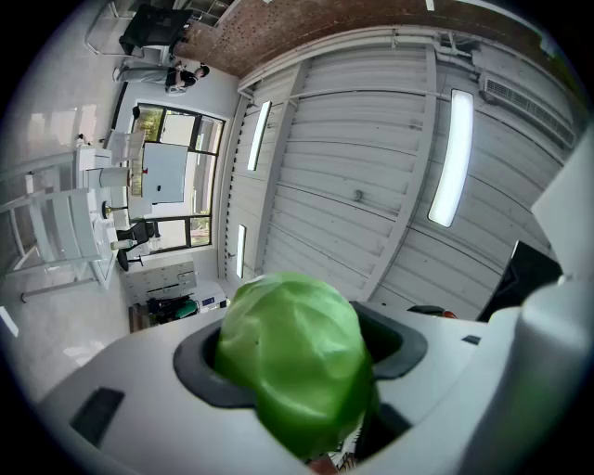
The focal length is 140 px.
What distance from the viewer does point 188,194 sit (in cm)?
299.2

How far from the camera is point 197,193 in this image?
3.162m

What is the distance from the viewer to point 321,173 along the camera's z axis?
1.742 metres

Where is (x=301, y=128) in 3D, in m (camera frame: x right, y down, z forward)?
(0.036, -1.651, 1.816)

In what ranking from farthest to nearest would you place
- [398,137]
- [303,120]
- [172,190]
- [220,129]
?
1. [220,129]
2. [172,190]
3. [303,120]
4. [398,137]

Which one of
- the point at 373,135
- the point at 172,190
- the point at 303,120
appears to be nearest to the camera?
the point at 373,135

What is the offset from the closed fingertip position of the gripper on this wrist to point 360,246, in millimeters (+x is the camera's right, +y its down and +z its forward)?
(717, 59, 1453)

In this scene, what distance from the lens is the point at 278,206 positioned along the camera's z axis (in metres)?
2.306

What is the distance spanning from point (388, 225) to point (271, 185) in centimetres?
178.9

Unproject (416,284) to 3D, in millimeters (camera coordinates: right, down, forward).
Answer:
(1281, 521, 1220)

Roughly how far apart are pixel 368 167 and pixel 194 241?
446.6 cm

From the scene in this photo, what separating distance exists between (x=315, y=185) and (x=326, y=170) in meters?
0.247

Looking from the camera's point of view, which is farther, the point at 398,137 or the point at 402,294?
the point at 402,294

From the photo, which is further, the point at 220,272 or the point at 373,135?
the point at 220,272

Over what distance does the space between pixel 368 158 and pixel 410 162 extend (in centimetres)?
46.1

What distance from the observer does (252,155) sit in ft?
6.625

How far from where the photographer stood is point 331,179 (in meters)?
1.668

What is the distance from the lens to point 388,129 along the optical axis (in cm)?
114.5

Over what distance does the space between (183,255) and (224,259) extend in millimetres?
1312

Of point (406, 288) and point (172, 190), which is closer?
point (406, 288)

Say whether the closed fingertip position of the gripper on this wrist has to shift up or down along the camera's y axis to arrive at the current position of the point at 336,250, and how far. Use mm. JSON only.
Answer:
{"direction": "down", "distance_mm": 131}

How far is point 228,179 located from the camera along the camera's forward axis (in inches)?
129.52

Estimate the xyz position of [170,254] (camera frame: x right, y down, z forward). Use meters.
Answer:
(-3.426, 0.479, 2.944)

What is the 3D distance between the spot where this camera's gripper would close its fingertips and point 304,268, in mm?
2074

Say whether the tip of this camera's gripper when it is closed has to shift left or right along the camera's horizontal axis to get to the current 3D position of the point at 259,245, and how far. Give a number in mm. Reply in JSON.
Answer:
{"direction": "left", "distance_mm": 741}

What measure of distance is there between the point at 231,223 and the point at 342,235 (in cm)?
298.7

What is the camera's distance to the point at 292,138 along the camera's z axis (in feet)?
6.355
